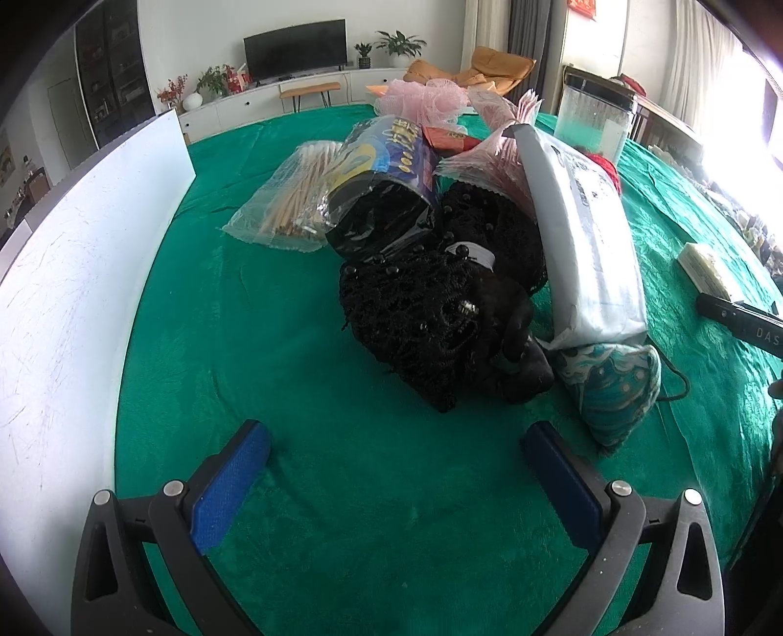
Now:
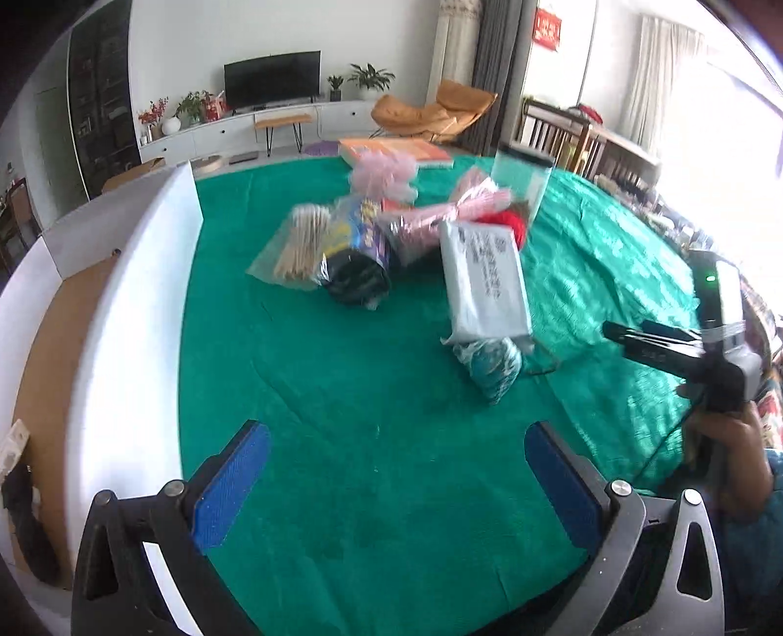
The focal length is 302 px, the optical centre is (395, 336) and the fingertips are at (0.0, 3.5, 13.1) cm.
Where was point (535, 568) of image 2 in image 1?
out of view
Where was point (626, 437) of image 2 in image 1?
[735, 484]
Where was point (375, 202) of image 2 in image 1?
[413, 125]
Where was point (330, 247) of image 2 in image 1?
[340, 177]
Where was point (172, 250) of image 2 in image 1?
[133, 203]
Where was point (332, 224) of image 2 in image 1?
[347, 151]
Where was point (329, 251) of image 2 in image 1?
[338, 181]
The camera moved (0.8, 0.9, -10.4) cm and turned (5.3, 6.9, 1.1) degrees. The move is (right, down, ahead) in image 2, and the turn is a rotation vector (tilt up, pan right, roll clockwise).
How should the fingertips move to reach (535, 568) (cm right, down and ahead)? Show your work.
Same point in image 1: out of view, so can't triangulate
Estimated depth ≈ 13.1 cm
Right of the camera ≈ 8.7 cm
Down from the camera ≈ 14.5 cm
Offset = (right, down, depth) - fingertips = (8.7, 14.5, 13.1) - (0.0, 3.5, 13.1) = (8.7, 11.0, 0.0) cm
Between the fingers? no
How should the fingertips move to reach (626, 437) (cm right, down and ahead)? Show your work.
Same point in image 1: (735, 484)
Lens distortion: too large to triangulate
Estimated depth ≈ 19.0 cm
Right of the camera ≈ 19.6 cm
Down from the camera ≈ 8.6 cm
Offset = (right, down, depth) - fingertips = (19.6, 8.6, 19.0) - (0.0, 3.5, 13.1) = (19.6, 5.1, 5.9) cm
Between the fingers? no
